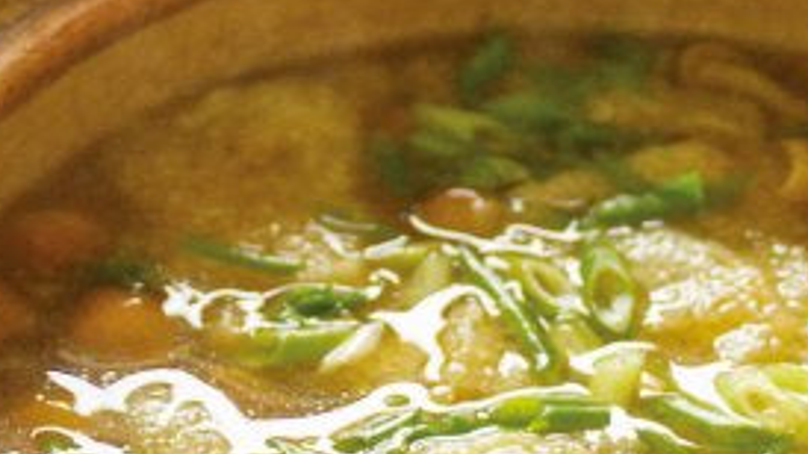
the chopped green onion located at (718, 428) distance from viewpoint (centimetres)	45.6
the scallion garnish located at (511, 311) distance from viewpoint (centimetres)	47.6
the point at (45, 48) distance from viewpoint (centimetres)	46.8
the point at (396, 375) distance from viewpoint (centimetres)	47.1
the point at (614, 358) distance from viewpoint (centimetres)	47.0
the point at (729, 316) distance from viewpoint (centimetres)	47.8
